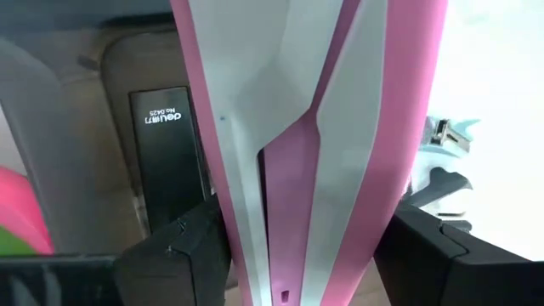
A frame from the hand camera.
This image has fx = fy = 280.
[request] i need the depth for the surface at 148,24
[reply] Measured from the camera, the surface at 148,24 is 0.152 m away.
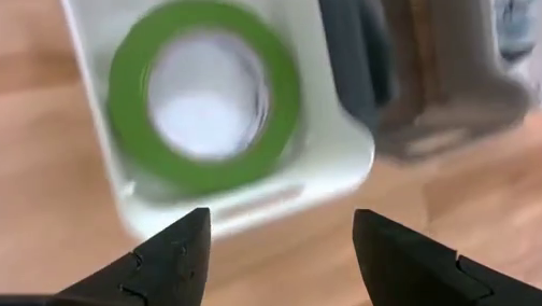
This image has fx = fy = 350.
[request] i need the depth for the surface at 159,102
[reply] Measured from the camera, the surface at 159,102 is 0.224 m away.
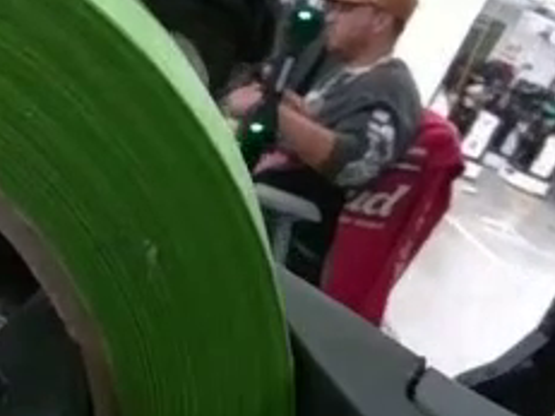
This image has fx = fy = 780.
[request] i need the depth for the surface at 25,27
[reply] Measured from the camera, the surface at 25,27 is 0.066 m away.
